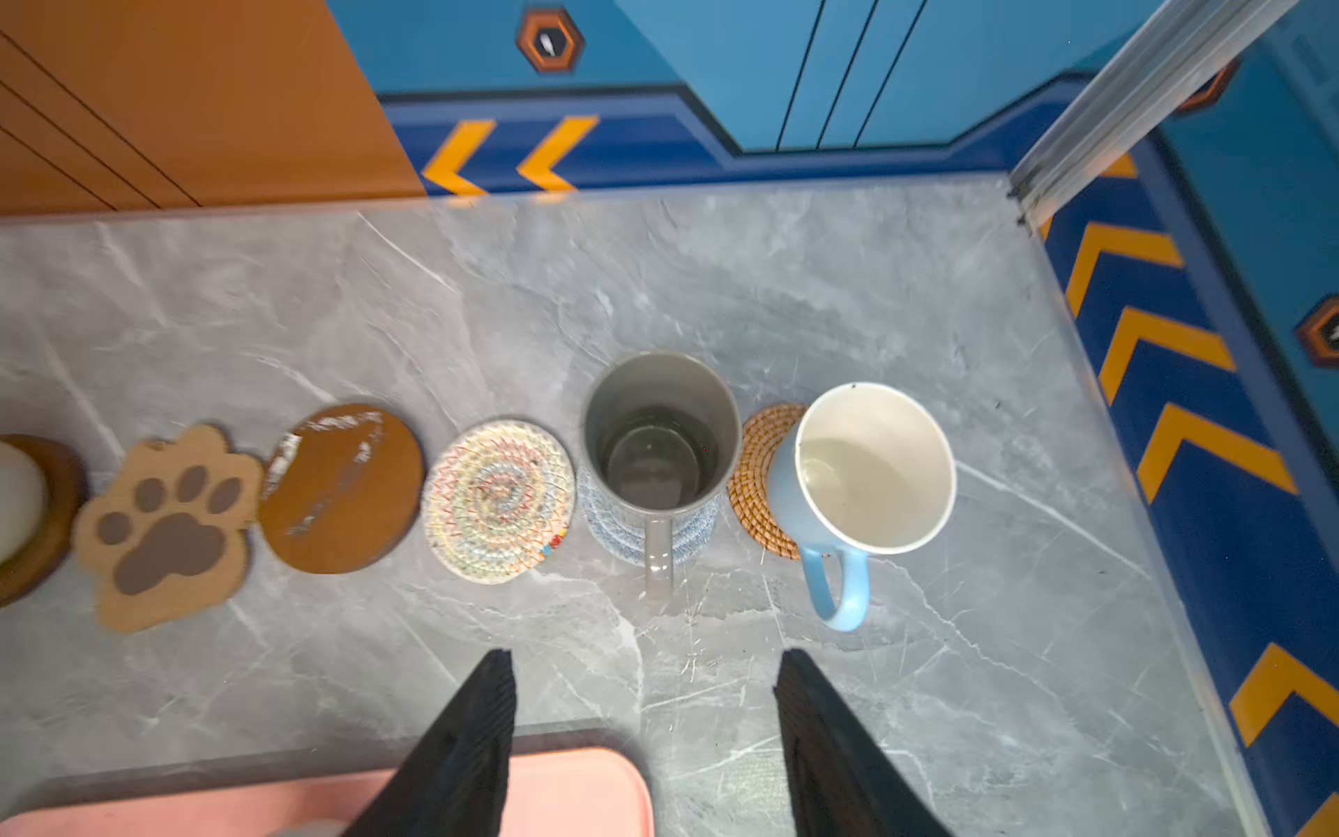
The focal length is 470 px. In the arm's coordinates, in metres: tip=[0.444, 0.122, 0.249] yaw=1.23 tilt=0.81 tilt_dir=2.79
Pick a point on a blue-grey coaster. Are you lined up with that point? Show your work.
Blue-grey coaster: at (616, 533)
Going straight down, the gripper lands at: (644, 612)
Error right in the image: about -0.020 m
Error up in the image: about 0.047 m
Image right, in the arm's axes = (cos(yaw), sin(yaw)) = (cos(1.23), sin(1.23)) = (0.334, 0.942)
Image up, in the arm's axes = (-sin(yaw), cos(yaw)) = (-0.942, 0.334)
Move = error right * image right + error up * image up = -0.020 * (0.334, 0.942) + 0.047 * (-0.942, 0.334) = (-0.051, -0.003) m
Goal = tip + move = (0.444, 0.122) + (-0.051, -0.003) = (0.393, 0.119) m
Distance to move = sqrt((-0.051)^2 + (-0.003)^2) = 0.051 m
Lined up (within 0.02 m)? 0.051 >= 0.02, so no
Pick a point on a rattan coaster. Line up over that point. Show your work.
Rattan coaster: at (774, 420)
Going straight down, the gripper lands at: (644, 612)
Error right in the image: about 0.098 m
Error up in the image: about 0.125 m
Image right, in the arm's axes = (cos(yaw), sin(yaw)) = (cos(1.23), sin(1.23)) = (0.334, 0.942)
Image up, in the arm's axes = (-sin(yaw), cos(yaw)) = (-0.942, 0.334)
Move = error right * image right + error up * image up = 0.098 * (0.334, 0.942) + 0.125 * (-0.942, 0.334) = (-0.085, 0.134) m
Goal = tip + move = (0.444, 0.122) + (-0.085, 0.134) = (0.359, 0.256) m
Distance to move = sqrt((-0.085)^2 + 0.134^2) = 0.159 m
Lined up already (within 0.02 m)? 0.159 >= 0.02, so no
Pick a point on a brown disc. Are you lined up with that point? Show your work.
Brown disc: at (341, 486)
Going straight down, the gripper lands at: (644, 612)
Error right in the image: about -0.209 m
Error up in the image: about 0.077 m
Image right, in the arm's axes = (cos(yaw), sin(yaw)) = (cos(1.23), sin(1.23)) = (0.334, 0.942)
Image up, in the arm's axes = (-sin(yaw), cos(yaw)) = (-0.942, 0.334)
Move = error right * image right + error up * image up = -0.209 * (0.334, 0.942) + 0.077 * (-0.942, 0.334) = (-0.142, -0.171) m
Goal = tip + move = (0.444, 0.122) + (-0.142, -0.171) = (0.302, -0.049) m
Distance to move = sqrt((-0.142)^2 + (-0.171)^2) = 0.222 m
Lined up (within 0.02 m)? 0.222 >= 0.02, so no
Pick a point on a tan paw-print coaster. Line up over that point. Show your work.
Tan paw-print coaster: at (160, 536)
Going straight down, the gripper lands at: (644, 612)
Error right in the image: about -0.324 m
Error up in the image: about 0.045 m
Image right, in the arm's axes = (cos(yaw), sin(yaw)) = (cos(1.23), sin(1.23)) = (0.334, 0.942)
Image up, in the arm's axes = (-sin(yaw), cos(yaw)) = (-0.942, 0.334)
Move = error right * image right + error up * image up = -0.324 * (0.334, 0.942) + 0.045 * (-0.942, 0.334) = (-0.151, -0.290) m
Goal = tip + move = (0.444, 0.122) + (-0.151, -0.290) = (0.293, -0.168) m
Distance to move = sqrt((-0.151)^2 + (-0.290)^2) = 0.327 m
Lined up already (within 0.02 m)? 0.327 >= 0.02, so no
